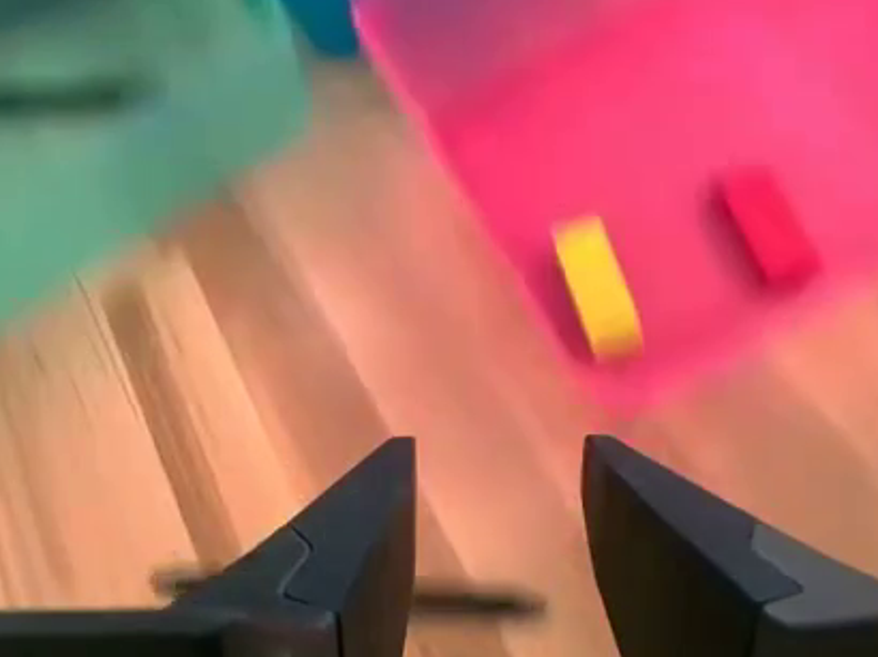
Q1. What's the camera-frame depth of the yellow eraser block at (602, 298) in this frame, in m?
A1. 0.262 metres

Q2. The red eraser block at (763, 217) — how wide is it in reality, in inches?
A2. 0.8 inches

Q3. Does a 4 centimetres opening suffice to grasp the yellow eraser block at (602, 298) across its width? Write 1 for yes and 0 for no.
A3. 1

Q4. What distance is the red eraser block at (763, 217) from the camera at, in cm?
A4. 26.1 centimetres

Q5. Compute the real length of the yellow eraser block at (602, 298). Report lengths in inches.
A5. 2.2 inches

